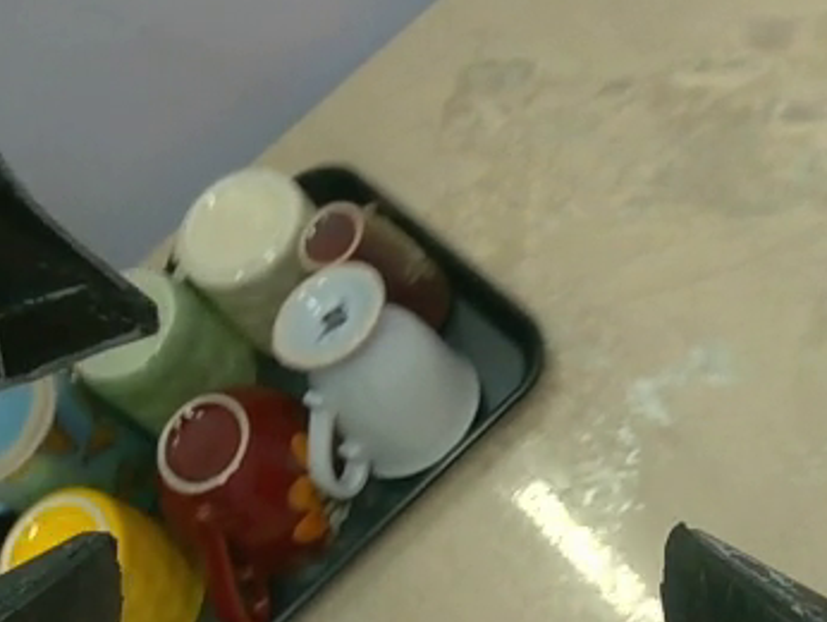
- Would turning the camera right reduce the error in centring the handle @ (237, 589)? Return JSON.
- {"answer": "no"}
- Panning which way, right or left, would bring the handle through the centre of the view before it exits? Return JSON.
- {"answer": "left"}
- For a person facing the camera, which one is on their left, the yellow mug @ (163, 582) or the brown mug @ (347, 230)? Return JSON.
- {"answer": "the brown mug"}
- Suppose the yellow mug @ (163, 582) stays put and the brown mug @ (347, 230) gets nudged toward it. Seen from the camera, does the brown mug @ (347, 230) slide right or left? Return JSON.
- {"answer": "left"}
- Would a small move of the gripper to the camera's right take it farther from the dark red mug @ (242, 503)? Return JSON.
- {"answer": "yes"}
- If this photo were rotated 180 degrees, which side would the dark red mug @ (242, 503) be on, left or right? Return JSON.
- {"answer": "right"}
